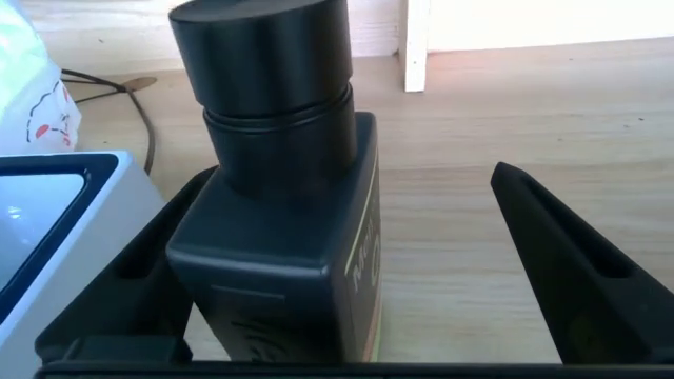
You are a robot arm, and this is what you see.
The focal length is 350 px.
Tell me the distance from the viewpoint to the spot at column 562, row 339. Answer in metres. It's about 0.084 m away.
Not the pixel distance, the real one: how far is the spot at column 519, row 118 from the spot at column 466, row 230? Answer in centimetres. They're about 12.6 cm apart.
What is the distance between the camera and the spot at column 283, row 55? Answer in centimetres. It's roughly 5.3 cm from the lens.
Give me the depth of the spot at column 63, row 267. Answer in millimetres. Its depth is about 122 mm.
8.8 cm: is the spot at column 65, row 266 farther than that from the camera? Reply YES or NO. YES
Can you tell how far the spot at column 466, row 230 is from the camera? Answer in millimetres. Depth: 189 mm.
